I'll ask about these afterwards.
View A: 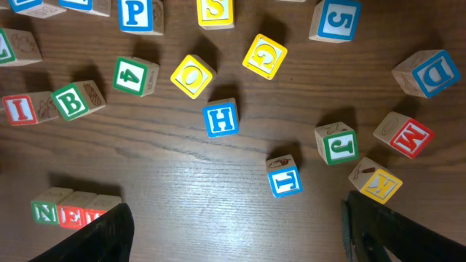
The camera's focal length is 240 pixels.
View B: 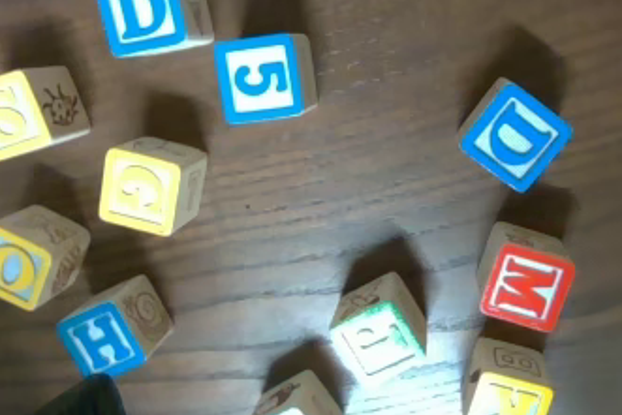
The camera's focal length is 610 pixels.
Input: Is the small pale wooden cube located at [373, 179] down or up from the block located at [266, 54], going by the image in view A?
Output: down
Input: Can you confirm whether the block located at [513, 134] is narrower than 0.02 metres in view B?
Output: nope
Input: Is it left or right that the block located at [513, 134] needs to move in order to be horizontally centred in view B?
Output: left
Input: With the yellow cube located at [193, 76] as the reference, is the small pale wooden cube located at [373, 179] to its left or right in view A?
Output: right
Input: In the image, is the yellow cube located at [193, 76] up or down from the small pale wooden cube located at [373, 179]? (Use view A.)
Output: up
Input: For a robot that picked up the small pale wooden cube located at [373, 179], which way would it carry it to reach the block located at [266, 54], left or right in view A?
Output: left
